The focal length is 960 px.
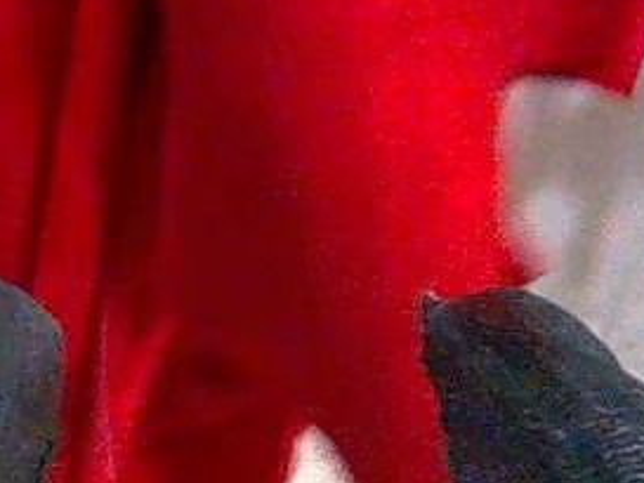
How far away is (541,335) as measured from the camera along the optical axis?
8.9 centimetres

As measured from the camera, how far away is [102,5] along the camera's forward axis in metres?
0.151

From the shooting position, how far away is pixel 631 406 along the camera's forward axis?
0.254ft

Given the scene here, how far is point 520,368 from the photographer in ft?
0.275

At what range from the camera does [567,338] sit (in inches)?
3.48

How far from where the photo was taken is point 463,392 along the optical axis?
0.296 ft

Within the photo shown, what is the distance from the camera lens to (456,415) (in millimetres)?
93

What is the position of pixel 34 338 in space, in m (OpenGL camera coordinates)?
(-0.026, -0.009, -0.081)

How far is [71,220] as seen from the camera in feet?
0.533

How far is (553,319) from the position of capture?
92 mm

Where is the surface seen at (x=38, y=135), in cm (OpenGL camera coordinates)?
(-5.0, 1.9, -16.2)

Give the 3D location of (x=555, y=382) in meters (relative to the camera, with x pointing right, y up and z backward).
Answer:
(0.019, -0.012, -0.081)
